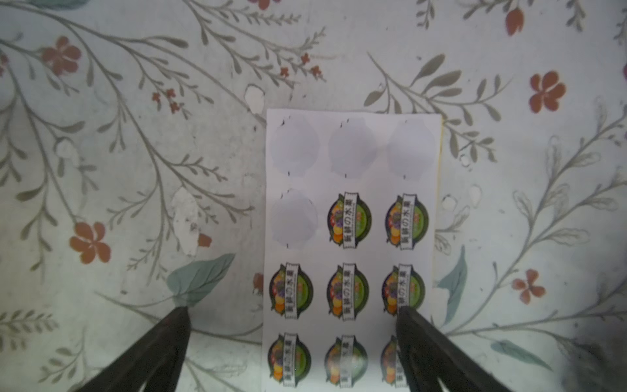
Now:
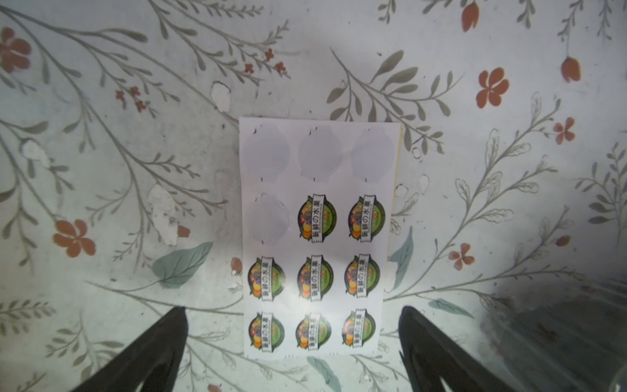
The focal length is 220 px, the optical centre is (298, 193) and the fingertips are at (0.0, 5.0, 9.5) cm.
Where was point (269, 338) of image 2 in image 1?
[292, 368]
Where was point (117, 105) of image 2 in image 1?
[152, 106]
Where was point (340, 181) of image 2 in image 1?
[375, 177]
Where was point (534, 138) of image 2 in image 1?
[603, 147]
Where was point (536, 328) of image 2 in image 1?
out of view
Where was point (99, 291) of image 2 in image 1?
[107, 304]
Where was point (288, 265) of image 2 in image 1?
[317, 274]
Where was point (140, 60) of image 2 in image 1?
[179, 64]
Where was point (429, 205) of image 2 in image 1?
[484, 221]
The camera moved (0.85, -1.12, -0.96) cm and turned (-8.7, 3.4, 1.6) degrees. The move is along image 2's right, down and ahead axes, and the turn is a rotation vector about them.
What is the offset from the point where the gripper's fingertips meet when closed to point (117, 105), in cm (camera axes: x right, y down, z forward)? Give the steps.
In image 1: (152, 106)
Lens distortion: small
Corrected for the turn = (152, 106) rotated by (8.7, -3.4, -1.6) degrees = (117, 64)
Disparity in y = 64 - 105 = -41 px
Pixels from centre = 64 - 193 = -129 px
Depth = (focal length · move down - pixels from centre · move ahead) / disparity = (220 · (-1.12) - (-129) · (-0.96)) / (-41) = (-246.4 - 123.84) / (-41) = -370.24 / (-41) = 9.0 cm
Right of the camera ≈ -7.5 cm
Down from the camera ≈ -3.4 cm
Offset = (right, down, depth) - fingertips = (-7.5, -3.4, 9.0) - (0.0, 5.0, 9.5) = (-7.5, -8.4, -0.5) cm
If I closed now, would that point be between the fingertips? no
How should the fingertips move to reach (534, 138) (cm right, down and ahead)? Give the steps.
In image 1: (603, 147)
Lens distortion: small
Corrected for the turn = (603, 147) rotated by (8.7, -3.4, -1.6) degrees = (578, 108)
Disparity in x = 578 - 534 = 44 px
Pixels from centre = 578 - 298 = 280 px
Depth = (focal length · move right - pixels from centre · move ahead) / disparity = (220 · 0.85 - 280 · (-0.96)) / 44 = (187 - (-268.8)) / 44 = 455.8 / 44 = 10.4 cm
Right of the camera ≈ 11.3 cm
Down from the camera ≈ -2.5 cm
Offset = (right, down, depth) - fingertips = (11.3, -2.5, 10.4) - (0.0, 5.0, 9.5) = (11.3, -7.5, 0.9) cm
If I closed now, would that point be between the fingertips? no
